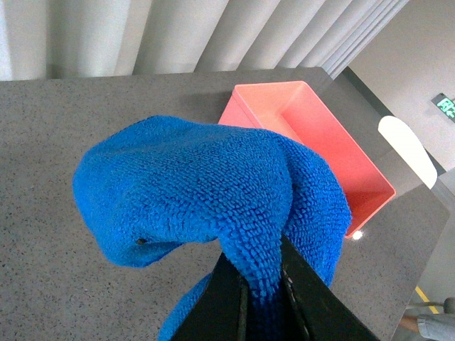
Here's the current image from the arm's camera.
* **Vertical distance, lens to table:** 367 mm
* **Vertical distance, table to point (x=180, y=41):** 83 mm
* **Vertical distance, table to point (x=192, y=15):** 144 mm
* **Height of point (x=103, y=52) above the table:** 60 mm
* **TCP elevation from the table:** 288 mm
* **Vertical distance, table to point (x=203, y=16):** 146 mm
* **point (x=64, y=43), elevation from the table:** 46 mm
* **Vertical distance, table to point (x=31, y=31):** 90 mm
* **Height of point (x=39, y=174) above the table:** 0 mm
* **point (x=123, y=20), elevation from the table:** 134 mm
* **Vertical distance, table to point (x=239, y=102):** 93 mm
